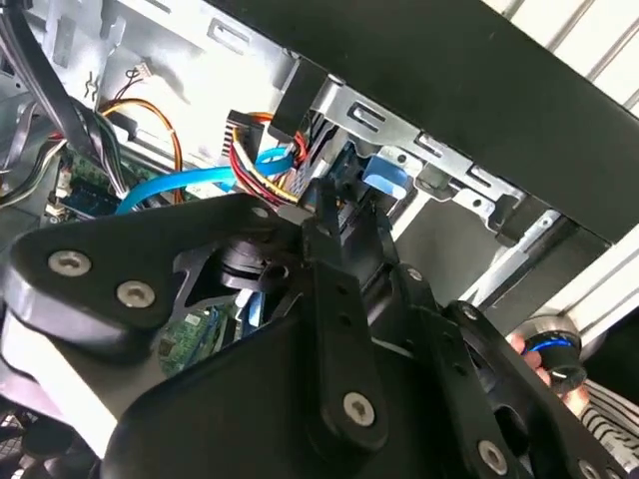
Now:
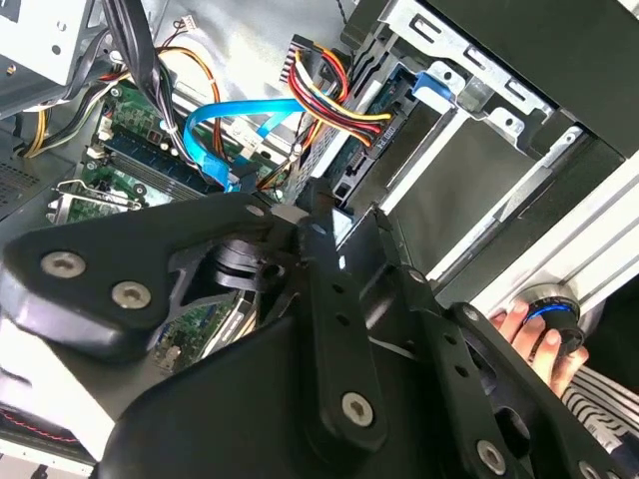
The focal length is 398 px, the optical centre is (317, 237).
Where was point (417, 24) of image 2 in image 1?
[357, 112]
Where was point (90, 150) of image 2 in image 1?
[49, 207]
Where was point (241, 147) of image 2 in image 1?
hidden
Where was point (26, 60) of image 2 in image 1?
out of view
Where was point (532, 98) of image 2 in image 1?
[499, 183]
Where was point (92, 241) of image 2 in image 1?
on the gripper
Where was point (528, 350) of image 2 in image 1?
hidden
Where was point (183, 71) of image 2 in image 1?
[142, 119]
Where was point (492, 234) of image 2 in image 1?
hidden
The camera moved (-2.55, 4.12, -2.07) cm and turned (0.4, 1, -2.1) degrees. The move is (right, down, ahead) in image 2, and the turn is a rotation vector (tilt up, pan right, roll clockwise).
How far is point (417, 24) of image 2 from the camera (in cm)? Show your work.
Match in image 1: (357, 112)
Lens distortion: small
With the camera's turn undone = (357, 112) rotated by (-0.4, -1, 2.1) degrees = (354, 117)
Parallax in y = 117 - 24 = 93 px
Pixels from centre = 117 - 237 = -120 px
Depth = (focal length * move down - pixels from centre * move ahead) / parallax = (398 * 4.12 - (-120) * (-2.07)) / 93 = (1639.76 - 248.4) / 93 = 1391.36 / 93 = 15.0 cm
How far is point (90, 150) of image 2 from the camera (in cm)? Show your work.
Match in image 1: (49, 207)
Lens distortion: small
With the camera's turn undone = (49, 207) rotated by (-0.4, -1, 2.1) degrees = (40, 199)
Parallax in x = 40 - 90 = -50 px
Pixels from centre = 40 - 317 = -277 px
Depth = (focal length * move right - pixels from centre * move ahead) / parallax = (398 * (-2.55) - (-277) * (-2.07)) / (-50) = (-1014.9 - 573.39) / (-50) = -1588.29 / (-50) = 31.8 cm
